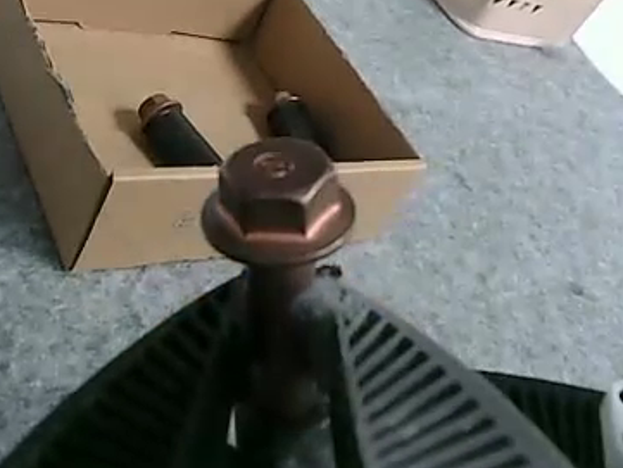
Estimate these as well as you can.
depth at the copper-coloured hex flange bolt near 280,204: 10 centimetres.
estimated depth of point 104,139: 32 centimetres.
camera range to point 218,297: 12 centimetres.
point 364,126 z distance from camera: 37 centimetres.
closer to camera (point 23,201 vs point 175,373): Point 175,373.
Euclidean distance the copper-coloured hex flange bolt near 280,204 to point 535,25: 57 centimetres.
